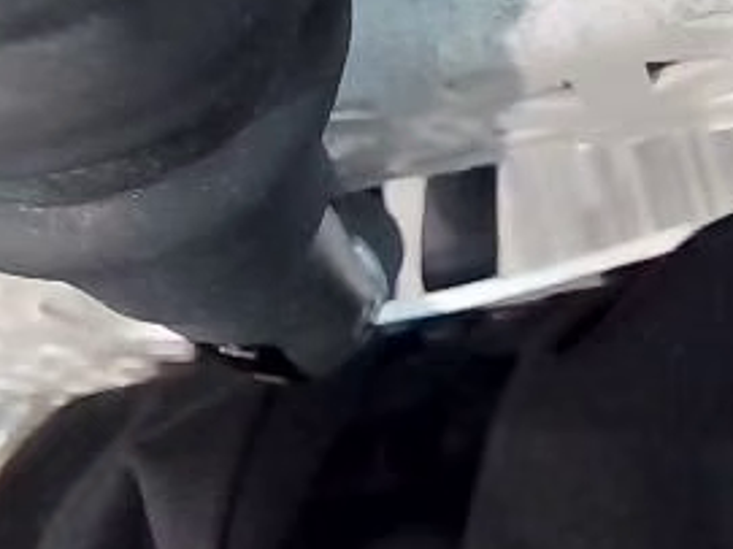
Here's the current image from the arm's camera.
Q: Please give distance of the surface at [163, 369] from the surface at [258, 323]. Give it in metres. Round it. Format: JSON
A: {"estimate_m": 0.13}
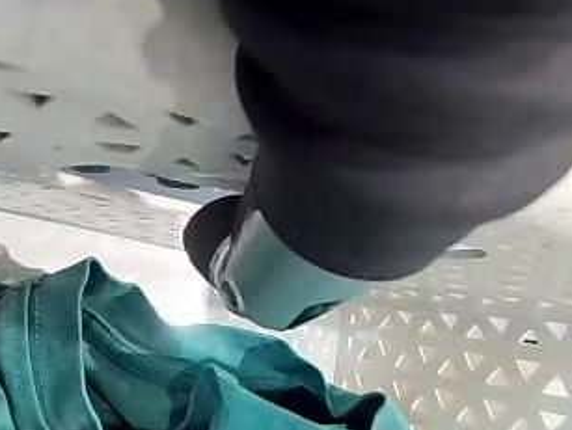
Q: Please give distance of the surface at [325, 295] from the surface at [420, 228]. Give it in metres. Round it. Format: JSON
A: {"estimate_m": 0.03}
